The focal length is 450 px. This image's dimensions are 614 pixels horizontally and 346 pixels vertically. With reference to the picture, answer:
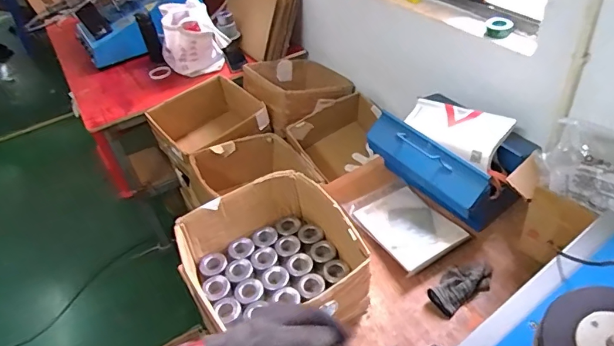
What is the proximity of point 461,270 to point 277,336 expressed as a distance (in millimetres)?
687

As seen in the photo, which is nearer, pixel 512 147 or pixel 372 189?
pixel 512 147

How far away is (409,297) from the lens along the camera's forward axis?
978 millimetres

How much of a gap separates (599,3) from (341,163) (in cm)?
102.1

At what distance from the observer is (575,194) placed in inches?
34.45

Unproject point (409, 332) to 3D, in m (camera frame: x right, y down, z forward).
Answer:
(0.210, 0.323, 0.913)

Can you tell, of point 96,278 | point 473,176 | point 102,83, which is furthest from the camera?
point 96,278

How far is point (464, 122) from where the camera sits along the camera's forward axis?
108.6 cm

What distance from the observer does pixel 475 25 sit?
3.588 ft

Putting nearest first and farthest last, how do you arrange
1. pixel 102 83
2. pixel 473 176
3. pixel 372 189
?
pixel 473 176, pixel 372 189, pixel 102 83

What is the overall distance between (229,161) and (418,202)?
0.62m

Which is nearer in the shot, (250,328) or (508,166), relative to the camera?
(250,328)

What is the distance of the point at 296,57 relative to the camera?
1.83m

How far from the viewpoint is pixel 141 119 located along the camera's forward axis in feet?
5.32

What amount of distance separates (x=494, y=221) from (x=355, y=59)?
0.94 m

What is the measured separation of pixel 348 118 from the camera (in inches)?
62.48

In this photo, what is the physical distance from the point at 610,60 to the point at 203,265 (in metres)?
0.95

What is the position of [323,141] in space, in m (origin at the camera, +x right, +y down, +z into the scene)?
(0.061, -0.113, 1.616)

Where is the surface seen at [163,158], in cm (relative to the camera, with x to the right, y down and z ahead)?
(-62.2, -6.3, 198.3)

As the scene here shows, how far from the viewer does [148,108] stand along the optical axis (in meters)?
1.59

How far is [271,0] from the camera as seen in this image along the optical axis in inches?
66.81

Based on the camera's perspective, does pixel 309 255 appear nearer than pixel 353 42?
Yes

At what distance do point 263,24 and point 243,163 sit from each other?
0.64 metres
